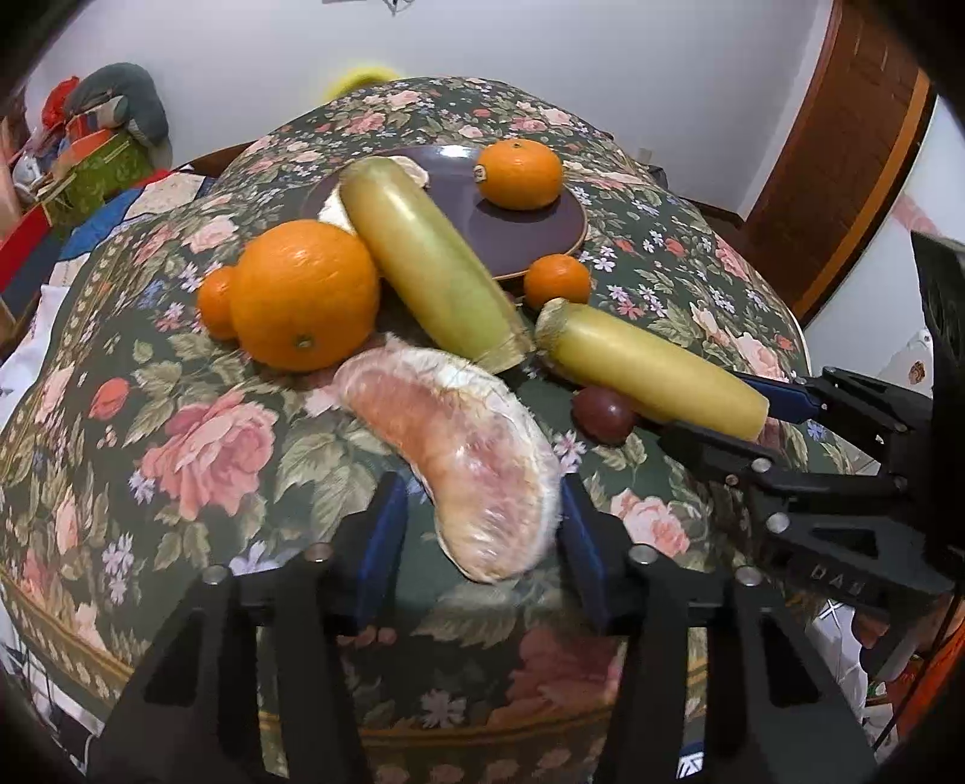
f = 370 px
Operator: Please report the distance between the lens and the plate located at (507, 240). In centimeters, please. Leave out the unit.
Robot: 22.3
Operator: Please report the distance between the lens and the peeled pomelo segment located at (487, 467). In centimeters, please. Leave out the unit.
Robot: 11.1
Operator: Please report the distance between the lens and the small orange located at (517, 172). In centimeters, please. Leave out the unit.
Robot: 21.6
Operator: Looking at the peeled pomelo segment located at (487, 467), how wide is it? In centimeters, please. Leave out the unit.
Robot: 4.1
Operator: If I drew a straight line from the plate located at (507, 240) to the peeled pomelo segment located at (487, 467), how long would it be? In centimeters, please. Leave out the unit.
Robot: 16.4
